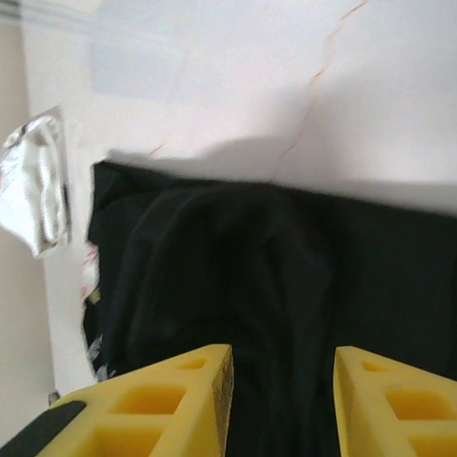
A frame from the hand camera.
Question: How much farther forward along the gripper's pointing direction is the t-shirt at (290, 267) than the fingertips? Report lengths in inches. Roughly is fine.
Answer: about 3 inches

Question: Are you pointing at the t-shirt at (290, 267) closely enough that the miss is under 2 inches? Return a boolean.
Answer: true

